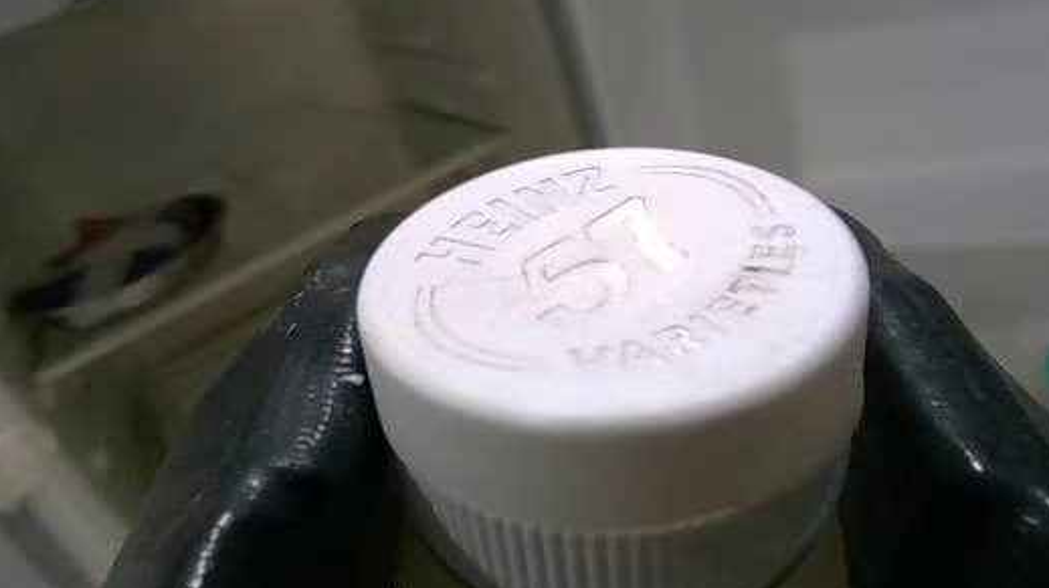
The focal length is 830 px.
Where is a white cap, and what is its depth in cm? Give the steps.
Location: (613, 336)
Edges: (374, 386), (860, 386)
Span in the image = 860 - 374 = 486 px
Real span ~ 3.5 cm
Distance from the camera = focal length * real span / span in the image = 830 * 3.5 / 486 = 6.0 cm
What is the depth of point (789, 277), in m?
0.063
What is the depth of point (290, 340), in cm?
6.7
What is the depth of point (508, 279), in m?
0.064
